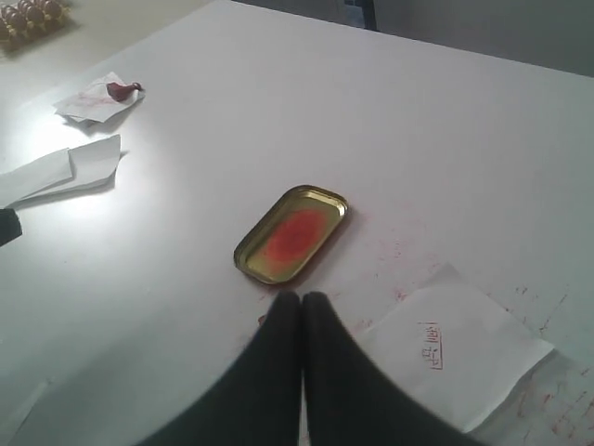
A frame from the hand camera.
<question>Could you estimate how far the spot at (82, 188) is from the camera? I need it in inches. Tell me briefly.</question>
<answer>Depth: 25.9 inches.</answer>
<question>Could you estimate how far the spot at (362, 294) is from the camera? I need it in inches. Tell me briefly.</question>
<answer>Depth: 16.7 inches.</answer>
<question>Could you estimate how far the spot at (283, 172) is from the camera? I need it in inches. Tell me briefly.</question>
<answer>Depth: 22.9 inches.</answer>
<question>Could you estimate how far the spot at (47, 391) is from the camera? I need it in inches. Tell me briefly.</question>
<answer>Depth: 17.0 inches.</answer>
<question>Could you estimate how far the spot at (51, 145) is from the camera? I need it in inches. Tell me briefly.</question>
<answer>Depth: 30.6 inches.</answer>
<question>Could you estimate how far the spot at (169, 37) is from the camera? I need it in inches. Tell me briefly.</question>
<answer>Depth: 39.9 inches.</answer>
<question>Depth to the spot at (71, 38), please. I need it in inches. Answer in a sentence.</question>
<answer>The spot at (71, 38) sits about 46.1 inches away.</answer>
